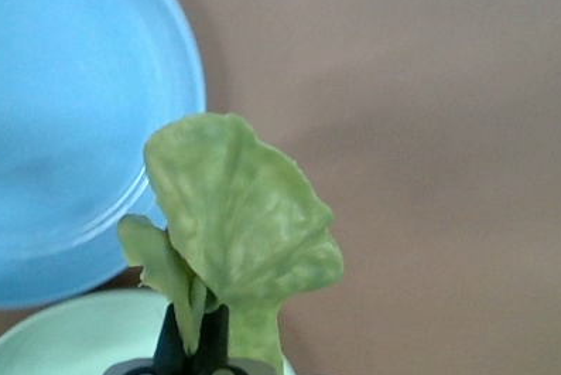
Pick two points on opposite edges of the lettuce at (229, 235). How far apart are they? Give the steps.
True size ~ 5.6 cm
Opposite edges: (179, 329), (277, 149)
Size in the image = sqrt((277 - 179)**2 + (329 - 149)**2) = 205 px
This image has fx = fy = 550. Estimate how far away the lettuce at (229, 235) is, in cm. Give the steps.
Distance = focal length * true size / size in the image = 550 * 5.6 / 205 = 15.0 cm
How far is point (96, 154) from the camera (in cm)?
27.2
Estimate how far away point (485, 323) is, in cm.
33.3
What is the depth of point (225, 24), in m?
0.28
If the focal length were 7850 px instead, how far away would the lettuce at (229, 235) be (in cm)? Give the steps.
Distance = focal length * true size / size in the image = 7850 * 5.6 / 205 = 214.4 cm
